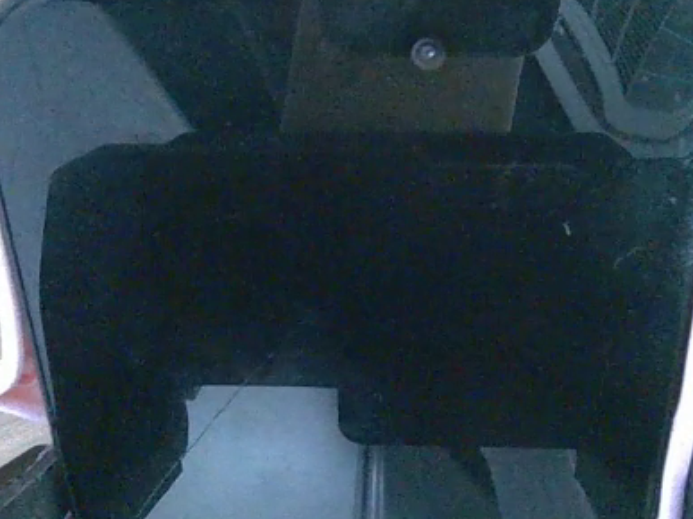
depth at the spot at (289, 441):
3.1 inches.
viewer distance to the spot at (414, 272):
2.7 inches.
viewer distance to the spot at (414, 310):
2.8 inches.
the spot at (355, 25) depth (from camera):
2.4 inches.
the spot at (538, 448) camera depth:
3.0 inches.
the spot at (534, 63) camera distance:
2.4 inches.
the spot at (634, 160) z-depth:
2.5 inches.
